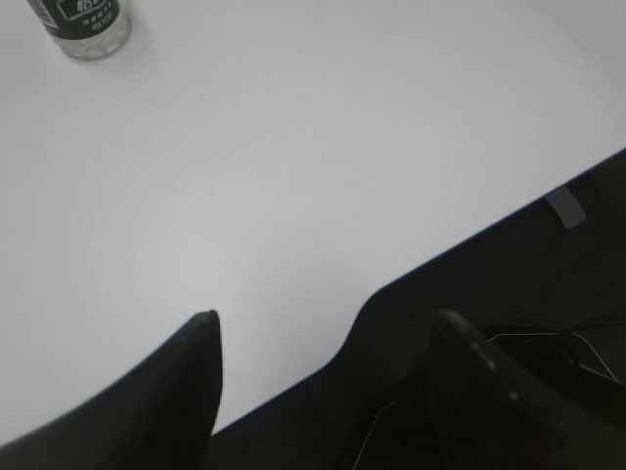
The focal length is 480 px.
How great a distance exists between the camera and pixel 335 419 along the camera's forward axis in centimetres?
101.7

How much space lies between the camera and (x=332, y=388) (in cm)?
103.8

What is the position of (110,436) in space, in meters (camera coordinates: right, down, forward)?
(-0.029, 0.031, 0.069)

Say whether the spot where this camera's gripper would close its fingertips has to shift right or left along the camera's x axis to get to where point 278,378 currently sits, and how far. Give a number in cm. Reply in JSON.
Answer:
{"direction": "left", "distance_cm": 2.4}

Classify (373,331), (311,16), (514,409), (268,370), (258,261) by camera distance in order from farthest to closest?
(373,331) > (311,16) > (258,261) > (268,370) > (514,409)

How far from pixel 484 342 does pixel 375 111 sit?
0.291 meters

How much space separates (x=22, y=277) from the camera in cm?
31.9

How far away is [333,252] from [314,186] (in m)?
0.051

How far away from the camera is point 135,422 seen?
7.2cm

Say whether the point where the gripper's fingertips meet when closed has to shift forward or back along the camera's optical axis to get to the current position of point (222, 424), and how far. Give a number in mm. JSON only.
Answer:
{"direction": "forward", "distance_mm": 169}

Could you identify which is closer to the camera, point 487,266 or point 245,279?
point 245,279

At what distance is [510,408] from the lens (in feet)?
0.251

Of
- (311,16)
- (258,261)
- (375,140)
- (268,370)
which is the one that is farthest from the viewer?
(311,16)

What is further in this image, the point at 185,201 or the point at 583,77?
the point at 583,77

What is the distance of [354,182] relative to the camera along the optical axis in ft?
1.140

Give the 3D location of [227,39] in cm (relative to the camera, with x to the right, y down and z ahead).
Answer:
(-7.0, -14.5, 39.4)

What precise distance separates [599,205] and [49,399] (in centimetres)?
127.0

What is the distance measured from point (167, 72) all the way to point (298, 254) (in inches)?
7.18

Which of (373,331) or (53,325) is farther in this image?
(373,331)

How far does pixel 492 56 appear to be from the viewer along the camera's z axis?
390 mm

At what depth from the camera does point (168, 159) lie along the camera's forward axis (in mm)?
353

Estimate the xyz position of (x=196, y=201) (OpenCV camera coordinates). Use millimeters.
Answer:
(-83, -12, 341)

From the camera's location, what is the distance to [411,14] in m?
0.405

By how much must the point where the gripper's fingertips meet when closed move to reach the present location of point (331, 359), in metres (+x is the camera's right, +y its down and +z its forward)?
(0.009, 0.054, 0.183)

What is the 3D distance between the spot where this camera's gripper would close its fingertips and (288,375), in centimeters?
19.1

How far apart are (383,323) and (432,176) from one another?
79.1cm

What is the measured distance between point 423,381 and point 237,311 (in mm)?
839
